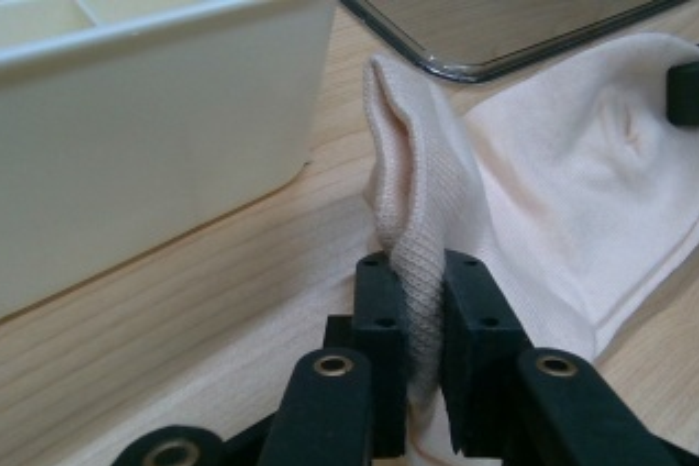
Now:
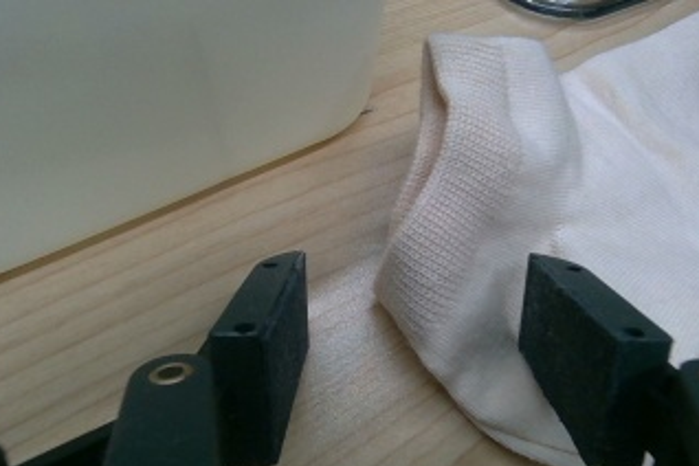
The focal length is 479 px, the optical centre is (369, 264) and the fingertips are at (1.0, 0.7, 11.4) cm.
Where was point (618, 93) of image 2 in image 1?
[496, 148]
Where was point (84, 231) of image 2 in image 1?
[83, 275]
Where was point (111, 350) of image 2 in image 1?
[113, 370]
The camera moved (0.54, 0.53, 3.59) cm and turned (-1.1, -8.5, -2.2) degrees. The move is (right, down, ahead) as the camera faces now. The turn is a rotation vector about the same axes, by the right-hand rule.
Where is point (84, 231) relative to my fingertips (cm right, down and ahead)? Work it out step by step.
In image 1: (83, 275)
Lens distortion: small
Without the rotation = (83, 275) rotated by (1.1, 8.5, 2.2) degrees = (172, 256)
Parallax in x = 172 - 84 = 88 px
Pixels from centre = 172 - 369 = -197 px
Depth = (focal length * move right - pixels from centre * move ahead) / parallax = (479 * 0.54 - (-197) * 3.59) / 88 = (258.66 - (-707.23)) / 88 = 965.89 / 88 = 11.0 cm
Right of the camera = (x - centre x) * depth / focal length = (84 - 369) * 11.0 / 479 = -6.5 cm
Down from the camera = (y - centre y) * depth / focal length = (231 - 264) * 11.0 / 479 = -0.8 cm
From the fingertips = (right, down, depth) - fingertips = (-6.5, -0.8, 11.0) - (1.0, 0.7, 11.4) = (-7.5, -1.5, -0.4) cm
Between the fingers? no
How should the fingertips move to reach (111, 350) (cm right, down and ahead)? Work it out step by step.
In image 1: (113, 370)
Lens distortion: small
Without the rotation = (113, 370) rotated by (1.1, 8.5, 2.2) degrees = (196, 346)
Parallax in x = 196 - 111 = 85 px
Pixels from centre = 196 - 369 = -173 px
Depth = (focal length * move right - pixels from centre * move ahead) / parallax = (479 * 0.54 - (-173) * 3.59) / 85 = (258.66 - (-621.07)) / 85 = 879.73 / 85 = 10.3 cm
Right of the camera = (x - centre x) * depth / focal length = (111 - 369) * 10.3 / 479 = -5.5 cm
Down from the camera = (y - centre y) * depth / focal length = (350 - 264) * 10.3 / 479 = 1.8 cm
From the fingertips = (right, down, depth) - fingertips = (-5.5, 1.8, 10.3) - (1.0, 0.7, 11.4) = (-6.5, 1.1, -1.1) cm
Between the fingers? no
